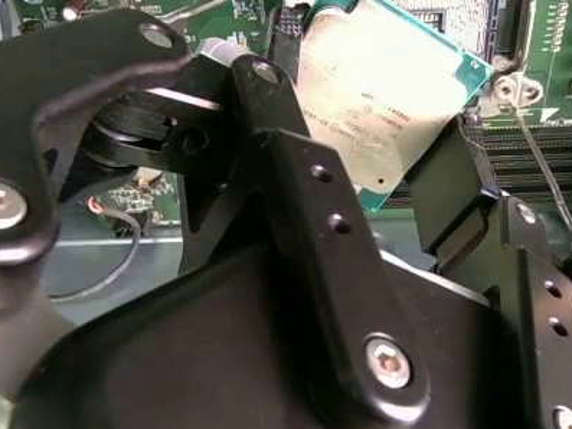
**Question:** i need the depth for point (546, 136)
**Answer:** 22.2 cm

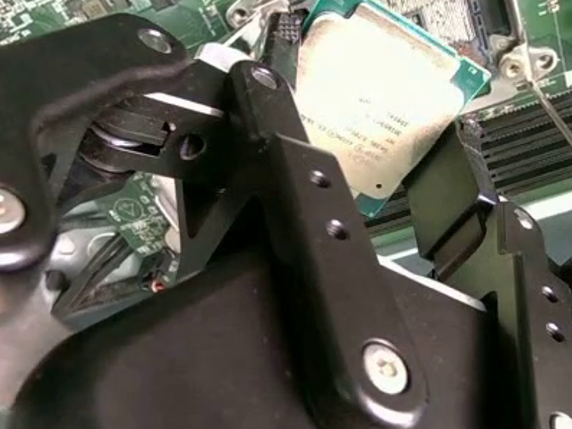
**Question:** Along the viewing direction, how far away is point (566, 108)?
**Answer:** 20.2 cm

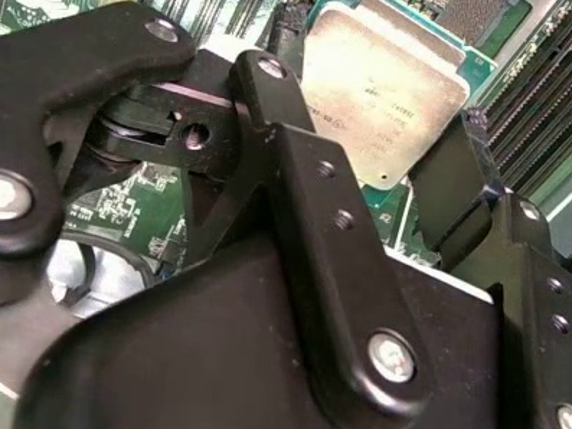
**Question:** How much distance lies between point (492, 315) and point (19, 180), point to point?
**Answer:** 7.2 cm

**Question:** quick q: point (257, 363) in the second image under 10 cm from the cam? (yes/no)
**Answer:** Yes

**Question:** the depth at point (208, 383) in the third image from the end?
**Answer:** 6.4 cm

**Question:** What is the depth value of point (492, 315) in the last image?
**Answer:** 9.3 cm

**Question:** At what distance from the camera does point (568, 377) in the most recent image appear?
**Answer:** 7.9 cm

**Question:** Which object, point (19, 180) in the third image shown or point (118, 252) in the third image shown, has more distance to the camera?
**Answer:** Point (118, 252) in the third image shown

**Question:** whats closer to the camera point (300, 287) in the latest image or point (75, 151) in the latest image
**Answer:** Point (300, 287) in the latest image

